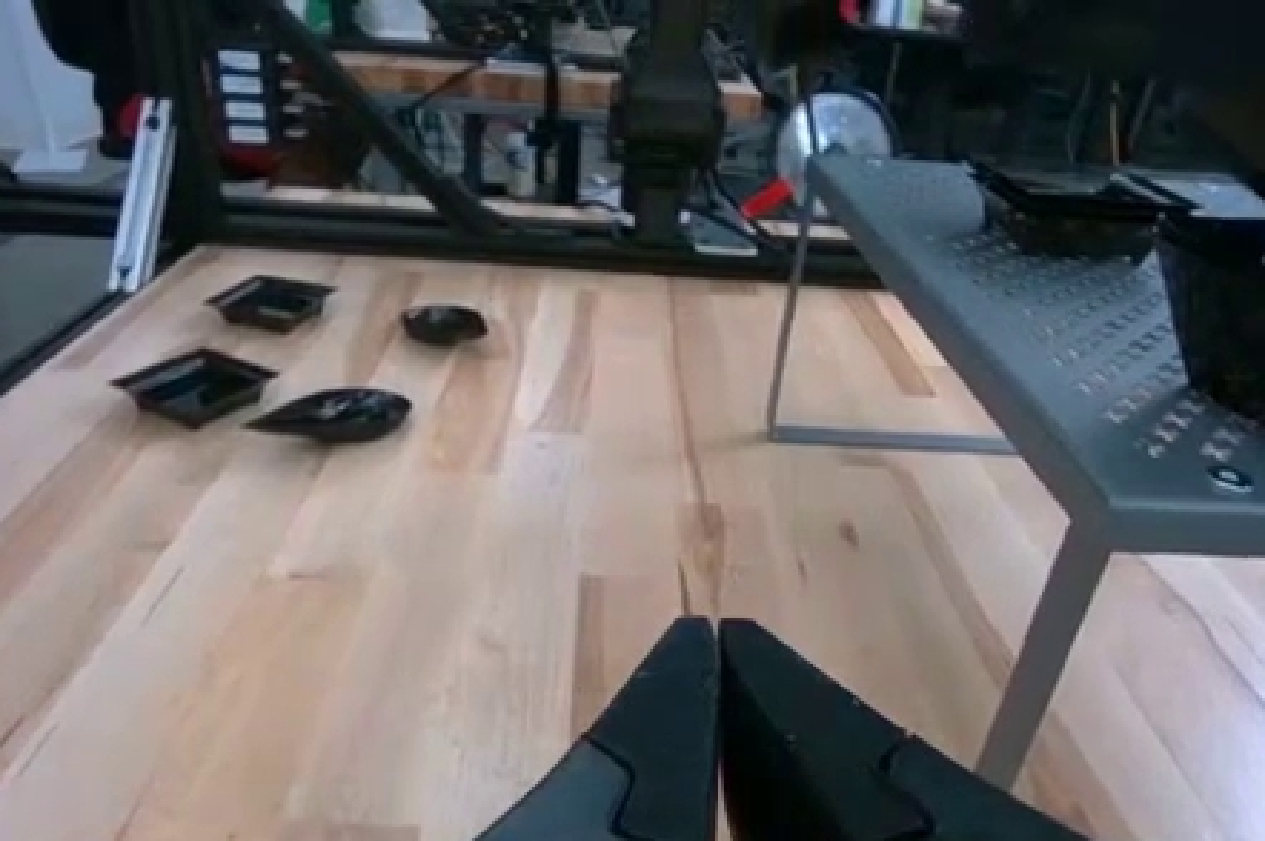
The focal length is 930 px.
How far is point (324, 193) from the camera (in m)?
0.815
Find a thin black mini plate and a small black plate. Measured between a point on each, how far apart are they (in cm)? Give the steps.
Thin black mini plate: at (273, 301), depth ≈ 61.6 cm
Small black plate: at (339, 416), depth ≈ 48.7 cm
Gap in the image plane ≈ 12.5 cm
Depth gap = 61.6 - 48.7 = 12.9 cm
Straight-line distance = √(gap in the image plane² + depth gap²) = √(12.5² + 12.9²) = 18.0 cm
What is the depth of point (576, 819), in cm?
6.2
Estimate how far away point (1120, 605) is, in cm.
41.6
